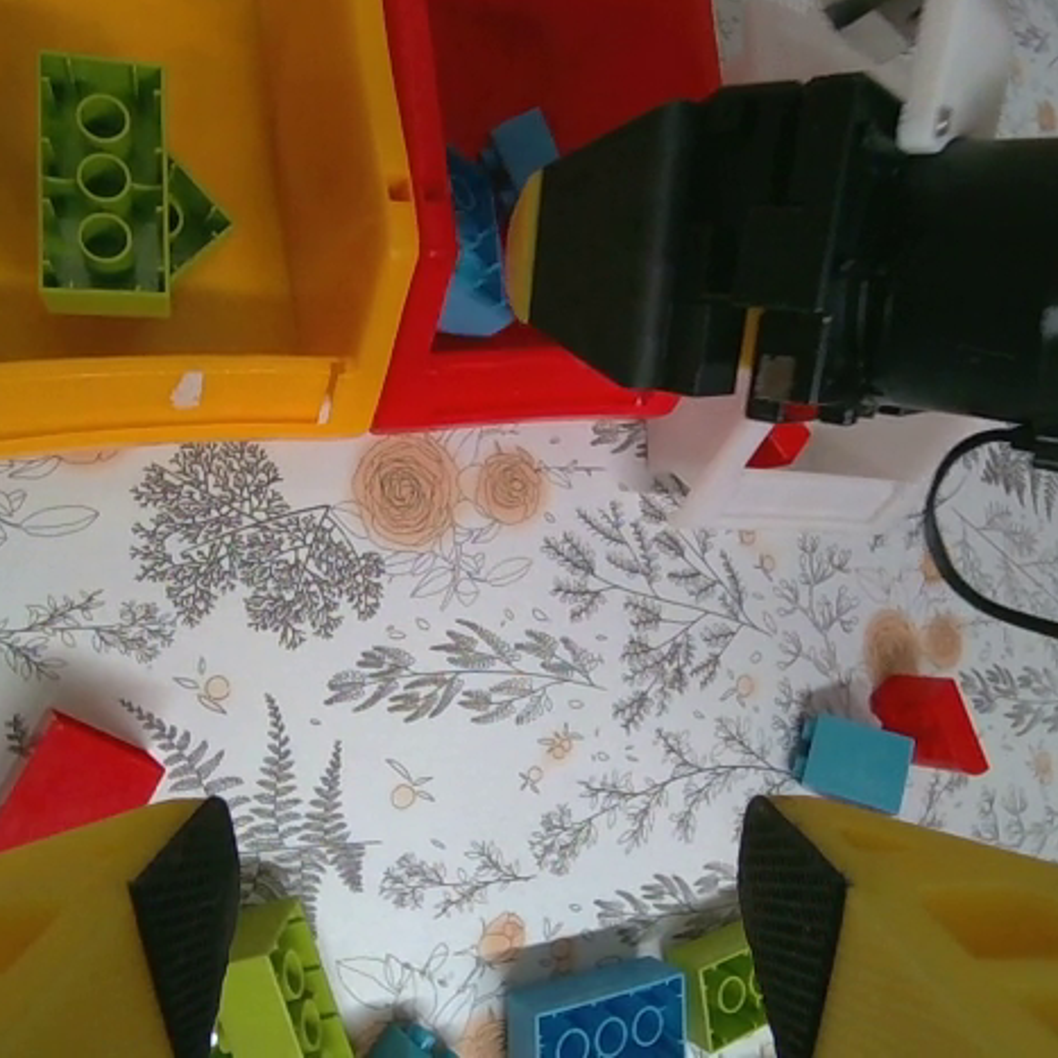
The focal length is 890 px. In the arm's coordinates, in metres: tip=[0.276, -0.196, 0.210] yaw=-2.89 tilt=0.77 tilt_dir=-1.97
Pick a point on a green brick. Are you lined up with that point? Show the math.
Green brick: pixel (279, 1013)
Going straight down, the gripper lands at: (157, 711)
Offset right in the picture ≈ 0.027 m
Offset up in the picture ≈ -0.080 m
Picture right, in the arm's axes = (cos(yaw), sin(yaw)) = (cos(-2.89), sin(-2.89)) = (-0.969, -0.249)
Picture up, in the arm's axes = (-sin(yaw), cos(yaw)) = (0.249, -0.969)
Move = offset right × picture right + offset up × picture up = 0.027 × (-0.969, -0.249) + (-0.080) × (0.249, -0.969) = (-0.046, 0.071) m
New position = tip + move = (0.276, -0.196) + (-0.046, 0.071) = (0.230, -0.125) m
Distance to move = √((-0.046)² + 0.071²) = 0.085 m
Lined up (within 0.02 m)? 0.085 ≥ 0.02, so no
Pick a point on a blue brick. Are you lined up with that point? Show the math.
Blue brick: pixel (624, 1011)
Going straight down, the gripper lands at: (157, 711)
Offset right in the picture ≈ 0.155 m
Offset up in the picture ≈ -0.111 m
Picture right, in the arm's axes = (cos(yaw), sin(yaw)) = (cos(-2.89), sin(-2.89)) = (-0.969, -0.249)
Picture up, in the arm's axes = (-sin(yaw), cos(yaw)) = (0.249, -0.969)
Move = offset right × picture right + offset up × picture up = 0.155 × (-0.969, -0.249) + (-0.111) × (0.249, -0.969) = (-0.178, 0.069) m
New position = tip + move = (0.276, -0.196) + (-0.178, 0.069) = (0.098, -0.127) m
Distance to move = √((-0.178)² + 0.069²) = 0.191 m
Lined up (within 0.02 m)? 0.191 ≥ 0.02, so no
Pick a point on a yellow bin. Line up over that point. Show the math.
Yellow bin: pixel (311, 275)
Going straight down, the gripper lands at: (157, 711)
Offset right in the picture ≈ 0.037 m
Offset up in the picture ≈ 0.131 m
Picture right, in the arm's axes = (cos(yaw), sin(yaw)) = (cos(-2.89), sin(-2.89)) = (-0.969, -0.249)
Picture up, in the arm's axes = (-sin(yaw), cos(yaw)) = (0.249, -0.969)
Move = offset right × picture right + offset up × picture up = 0.037 × (-0.969, -0.249) + 0.131 × (0.249, -0.969) = (-0.003, -0.136) m
New position = tip + move = (0.276, -0.196) + (-0.003, -0.136) = (0.273, -0.332) m
Distance to move = √((-0.003)² + (-0.136)²) = 0.136 m
Already lined up (within 0.02 m)? 0.136 ≥ 0.02, so no
